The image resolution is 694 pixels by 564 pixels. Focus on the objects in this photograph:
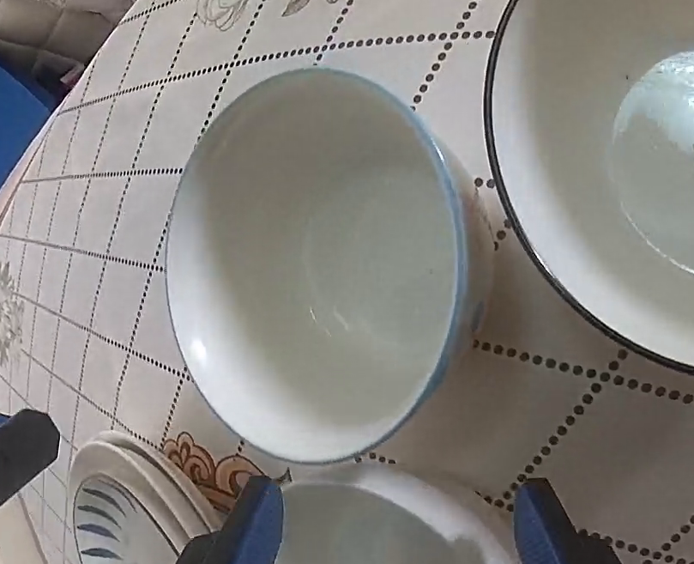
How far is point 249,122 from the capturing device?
0.165 meters

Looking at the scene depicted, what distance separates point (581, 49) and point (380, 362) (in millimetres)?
138

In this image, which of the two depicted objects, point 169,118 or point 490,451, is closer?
point 490,451

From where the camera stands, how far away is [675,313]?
109 millimetres

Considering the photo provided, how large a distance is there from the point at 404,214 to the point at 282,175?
4.9 cm

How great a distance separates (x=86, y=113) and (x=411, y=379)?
1.089 ft

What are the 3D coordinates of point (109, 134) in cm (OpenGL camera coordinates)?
(-16.9, 10.8, -34.0)

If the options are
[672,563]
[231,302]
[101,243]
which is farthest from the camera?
[101,243]

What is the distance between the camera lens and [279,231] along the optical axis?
218 mm

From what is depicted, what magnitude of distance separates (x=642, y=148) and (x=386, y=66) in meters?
0.106

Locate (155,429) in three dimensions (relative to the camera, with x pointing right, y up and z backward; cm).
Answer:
(-12.4, -9.1, -31.4)

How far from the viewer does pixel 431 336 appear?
0.639 feet

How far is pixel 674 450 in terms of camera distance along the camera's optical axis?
0.140 m

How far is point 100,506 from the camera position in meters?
0.312

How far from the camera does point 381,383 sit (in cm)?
20.5

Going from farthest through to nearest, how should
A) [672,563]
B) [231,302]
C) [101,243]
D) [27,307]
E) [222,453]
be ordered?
[27,307], [101,243], [222,453], [231,302], [672,563]

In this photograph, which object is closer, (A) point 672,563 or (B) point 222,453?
(A) point 672,563

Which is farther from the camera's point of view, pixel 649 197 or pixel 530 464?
pixel 530 464

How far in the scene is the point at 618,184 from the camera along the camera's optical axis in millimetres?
152

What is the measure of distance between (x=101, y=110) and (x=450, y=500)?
1.157 ft

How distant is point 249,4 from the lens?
25.2cm

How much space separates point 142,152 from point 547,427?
0.279 m

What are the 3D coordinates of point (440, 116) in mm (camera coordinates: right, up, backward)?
(34, 63, -190)
